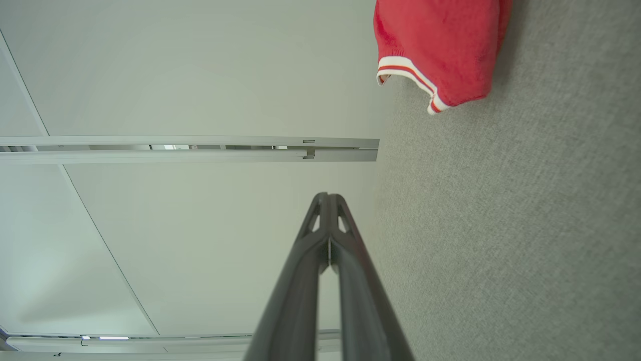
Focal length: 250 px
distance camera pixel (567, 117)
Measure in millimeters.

roughly 114 millimeters

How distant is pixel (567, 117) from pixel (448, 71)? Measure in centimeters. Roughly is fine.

roughly 7 centimeters

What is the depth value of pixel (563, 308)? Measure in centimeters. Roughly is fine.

roughly 12 centimeters

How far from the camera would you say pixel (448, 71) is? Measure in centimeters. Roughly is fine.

roughly 15 centimeters

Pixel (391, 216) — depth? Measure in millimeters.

roughly 330 millimeters

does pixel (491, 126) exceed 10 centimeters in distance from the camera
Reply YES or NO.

YES

